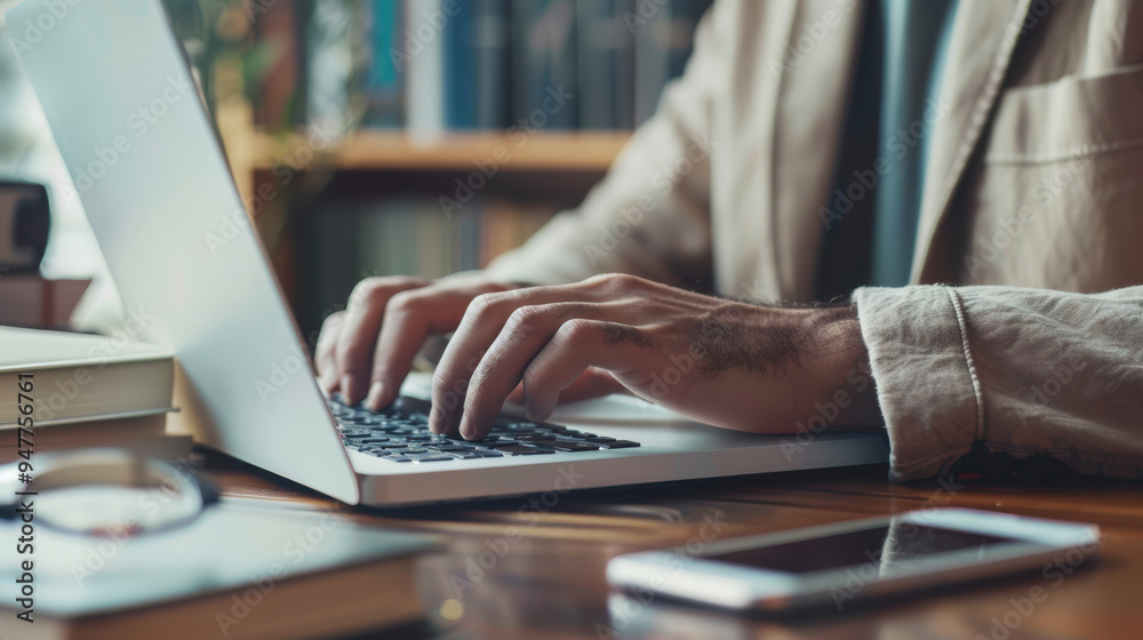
In terms of distance to the camera, between the wooden shelf seen at (453, 152) and the white smartphone seen at (857, 560) the larger belongs to the wooden shelf.
Between the laptop keyboard seen at (432, 447) and the spot at (678, 135), the one that lies farther from the camera is the spot at (678, 135).
The estimated depth of the spot at (186, 12) from the camera is 152.1 cm.
Looking through the camera, the spot at (862, 146) is about 99.8 cm away.
Along the camera's viewing axis, the spot at (1092, 353) is 60.7 cm out.
The distance separating the wooden shelf seen at (453, 152) and the white smartphone seen at (857, 560) is roughly 115.7 cm.
The laptop keyboard seen at (432, 447) and the spot at (1092, 353) are 26.3 cm apart.
